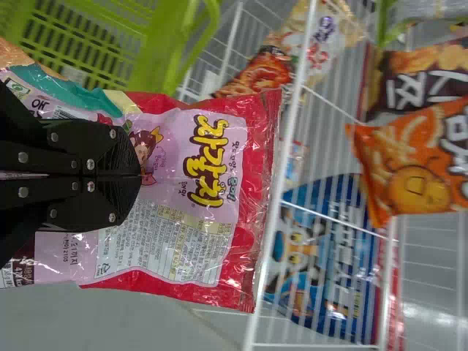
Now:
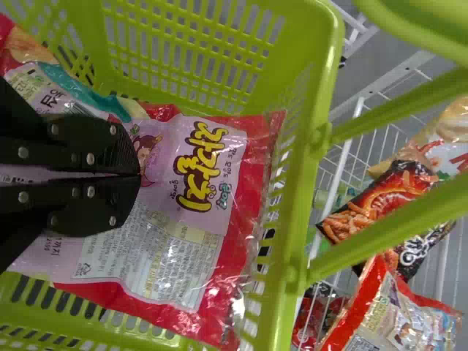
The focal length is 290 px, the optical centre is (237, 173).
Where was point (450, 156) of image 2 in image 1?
[297, 43]
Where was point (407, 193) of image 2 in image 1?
[269, 67]
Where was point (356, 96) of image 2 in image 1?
[236, 2]
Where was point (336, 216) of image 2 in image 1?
[223, 87]
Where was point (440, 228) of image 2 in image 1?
[292, 92]
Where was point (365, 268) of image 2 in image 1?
hidden
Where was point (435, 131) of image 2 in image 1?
[287, 25]
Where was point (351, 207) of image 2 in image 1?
[233, 80]
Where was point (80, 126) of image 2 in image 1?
on the gripper
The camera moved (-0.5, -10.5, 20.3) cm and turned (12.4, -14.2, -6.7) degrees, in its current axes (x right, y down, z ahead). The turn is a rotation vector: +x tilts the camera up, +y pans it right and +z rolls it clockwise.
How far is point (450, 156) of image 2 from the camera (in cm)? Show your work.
In image 1: (297, 43)
Lens distortion: small
Corrected for the turn = (297, 43) rotated by (-12.4, 14.2, 6.7) degrees = (382, 117)
Parallax in x = 382 − 450 = -68 px
Pixels from centre = 382 − 237 = 145 px
Depth = (focal length × move right − pixels from centre × move ahead) ÷ parallax = (290 × (-0.5) − 145 × 20.3) ÷ (-68) = (-145 − 2943.5) ÷ (-68) = -3088.5 ÷ (-68) = 45.4 cm
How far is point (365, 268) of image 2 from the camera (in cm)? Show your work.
In image 1: hidden, so can't triangulate
Estimated depth ≈ 37.8 cm
